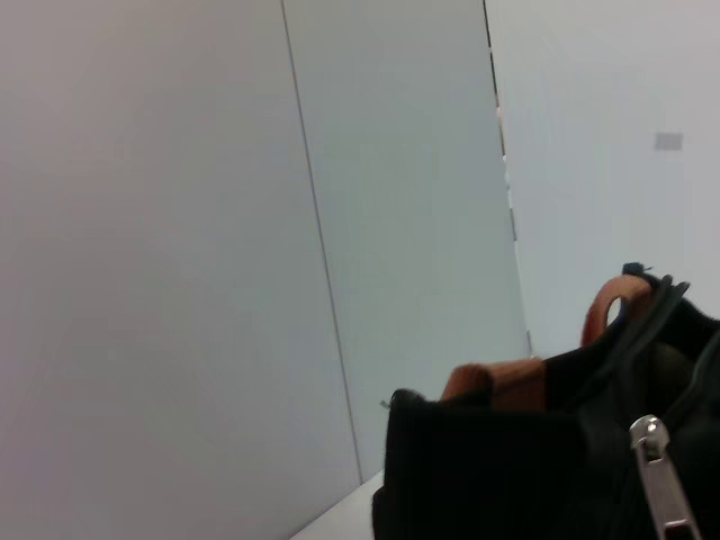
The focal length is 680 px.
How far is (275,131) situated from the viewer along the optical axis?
0.590 meters

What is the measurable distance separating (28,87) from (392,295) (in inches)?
15.55

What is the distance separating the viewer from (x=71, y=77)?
444mm

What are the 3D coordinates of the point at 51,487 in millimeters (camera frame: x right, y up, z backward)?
(-178, -127, -409)

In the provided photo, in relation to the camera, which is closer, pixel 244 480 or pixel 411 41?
pixel 244 480

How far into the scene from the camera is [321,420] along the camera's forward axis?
0.597 meters

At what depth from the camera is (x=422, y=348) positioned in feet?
2.428

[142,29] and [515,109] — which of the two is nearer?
[142,29]

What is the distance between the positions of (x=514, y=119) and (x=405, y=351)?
0.403 m

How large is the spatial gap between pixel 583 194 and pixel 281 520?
0.584 metres

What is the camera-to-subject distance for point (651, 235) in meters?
0.861

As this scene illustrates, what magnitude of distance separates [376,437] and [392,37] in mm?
428

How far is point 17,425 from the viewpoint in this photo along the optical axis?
1.307ft

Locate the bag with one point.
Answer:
(506, 474)

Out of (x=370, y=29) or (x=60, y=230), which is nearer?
(x=60, y=230)

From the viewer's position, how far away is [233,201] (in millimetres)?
543

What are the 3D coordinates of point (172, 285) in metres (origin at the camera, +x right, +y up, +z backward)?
(-0.128, -0.009, -0.488)

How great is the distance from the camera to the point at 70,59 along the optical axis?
0.444 m
